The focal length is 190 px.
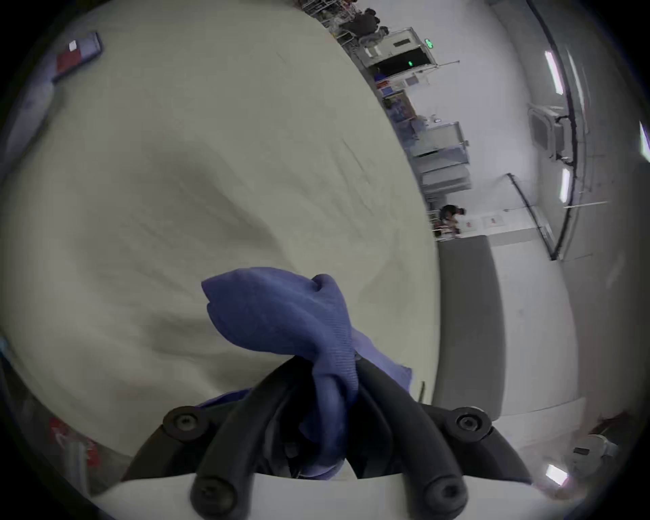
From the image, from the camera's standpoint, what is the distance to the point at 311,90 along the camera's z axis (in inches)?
14.60

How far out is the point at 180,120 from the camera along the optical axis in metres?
0.15

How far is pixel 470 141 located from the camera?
4.58 meters

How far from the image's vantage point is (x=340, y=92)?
0.52 meters

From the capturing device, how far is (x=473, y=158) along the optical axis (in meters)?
5.00

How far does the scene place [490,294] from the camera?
1.01 metres

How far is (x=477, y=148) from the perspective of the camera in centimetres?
465.0
